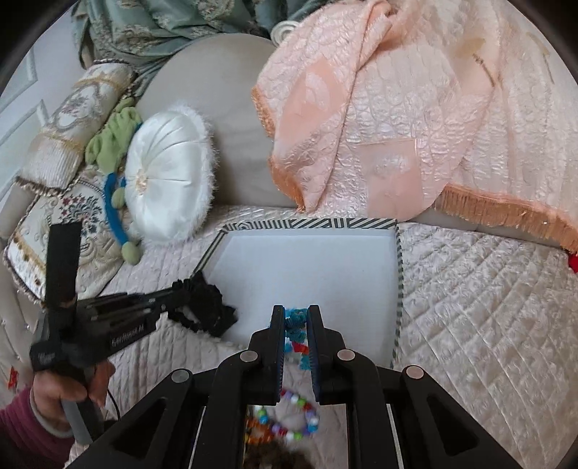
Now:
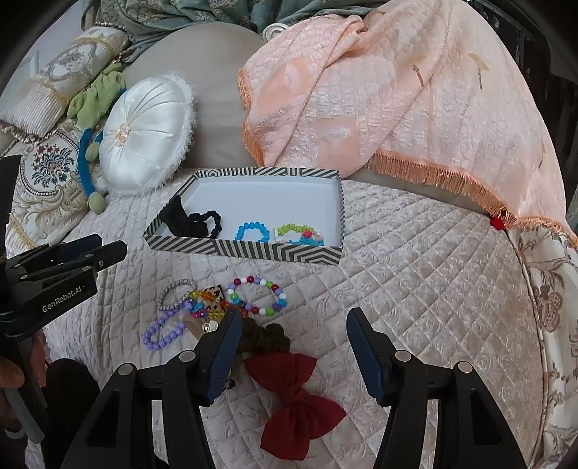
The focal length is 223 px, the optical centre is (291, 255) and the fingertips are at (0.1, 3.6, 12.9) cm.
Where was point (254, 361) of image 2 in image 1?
out of view
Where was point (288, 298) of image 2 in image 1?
[320, 423]
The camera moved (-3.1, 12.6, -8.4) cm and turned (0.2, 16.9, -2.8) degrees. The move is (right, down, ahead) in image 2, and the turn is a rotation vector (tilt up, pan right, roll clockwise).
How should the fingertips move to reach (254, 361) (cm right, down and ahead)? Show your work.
Match in image 1: out of view, so can't triangulate
Estimated depth ≈ 19.1 cm
Right of the camera ≈ -3.4 cm
Down from the camera ≈ 9.9 cm
From the fingertips = (right, down, depth) - fingertips = (-3.4, 9.9, 19.1) - (0.1, 3.6, 12.9) = (-3.5, 6.3, 6.2) cm
Would the fingertips close on that exact spot? no
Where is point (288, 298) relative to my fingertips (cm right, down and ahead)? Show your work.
Match in image 1: (320, 423)
Lens distortion: too large to triangulate
Estimated depth ≈ 27.5 cm
Right of the camera = (x - centre x) × depth / focal length = (288 - 291) × 27.5 / 223 = -0.4 cm
Down from the camera = (y - centre y) × depth / focal length = (298 - 255) × 27.5 / 223 = 5.3 cm
From the fingertips = (right, down, depth) - fingertips = (-0.4, 5.3, 27.5) - (0.1, 3.6, 12.9) = (-0.5, 1.7, 14.6) cm
Would the fingertips close on that exact spot? no
